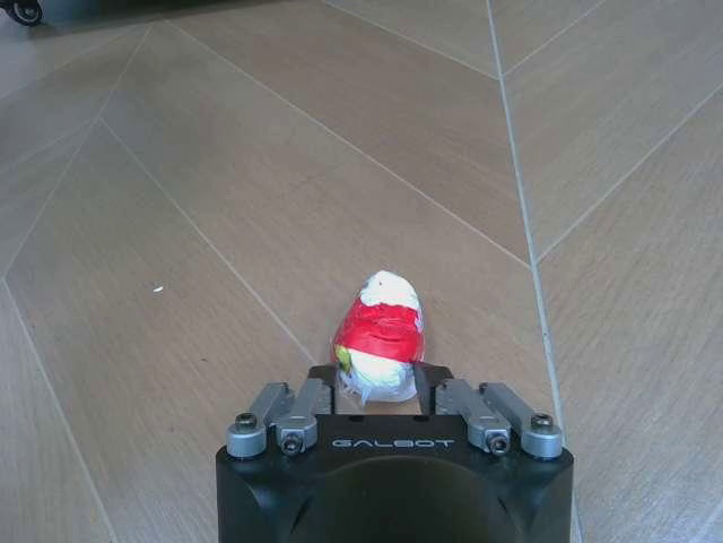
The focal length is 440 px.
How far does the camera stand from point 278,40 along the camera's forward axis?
47.8 cm

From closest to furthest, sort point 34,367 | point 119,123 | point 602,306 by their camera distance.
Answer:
point 602,306 → point 34,367 → point 119,123

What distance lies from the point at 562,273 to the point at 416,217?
4.07 inches

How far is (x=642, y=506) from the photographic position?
0.203 meters

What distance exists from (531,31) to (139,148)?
386mm

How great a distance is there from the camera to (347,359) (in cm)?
21.3

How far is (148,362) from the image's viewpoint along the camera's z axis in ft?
0.946

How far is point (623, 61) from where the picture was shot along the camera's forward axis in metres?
0.371

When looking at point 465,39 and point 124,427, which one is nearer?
point 124,427

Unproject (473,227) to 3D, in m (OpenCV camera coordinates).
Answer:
(0.081, -0.032, 0.305)

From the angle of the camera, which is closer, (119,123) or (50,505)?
(50,505)

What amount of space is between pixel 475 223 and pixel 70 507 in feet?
0.984

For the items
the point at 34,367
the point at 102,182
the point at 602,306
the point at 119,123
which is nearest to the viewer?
the point at 602,306

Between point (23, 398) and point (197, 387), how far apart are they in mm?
122

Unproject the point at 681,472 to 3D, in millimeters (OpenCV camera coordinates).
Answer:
(154, 93, 208)

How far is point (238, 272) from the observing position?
317 mm

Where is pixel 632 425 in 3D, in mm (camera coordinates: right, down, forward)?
(139, 76, 221)

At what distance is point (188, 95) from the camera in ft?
1.474

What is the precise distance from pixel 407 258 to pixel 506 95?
0.600ft

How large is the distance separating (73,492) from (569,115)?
425 mm

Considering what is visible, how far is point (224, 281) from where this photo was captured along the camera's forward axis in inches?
12.37

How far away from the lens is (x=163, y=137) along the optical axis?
0.418 metres

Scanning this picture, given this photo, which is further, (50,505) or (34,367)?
(34,367)
